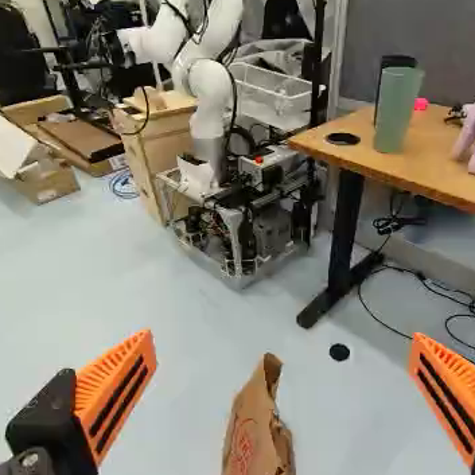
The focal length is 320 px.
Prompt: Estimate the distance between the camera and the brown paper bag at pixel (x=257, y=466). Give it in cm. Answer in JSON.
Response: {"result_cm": 63.6}

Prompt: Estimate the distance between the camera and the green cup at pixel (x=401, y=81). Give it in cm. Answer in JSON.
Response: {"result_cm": 67.4}

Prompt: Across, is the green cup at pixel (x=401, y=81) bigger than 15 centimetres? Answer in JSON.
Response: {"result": false}

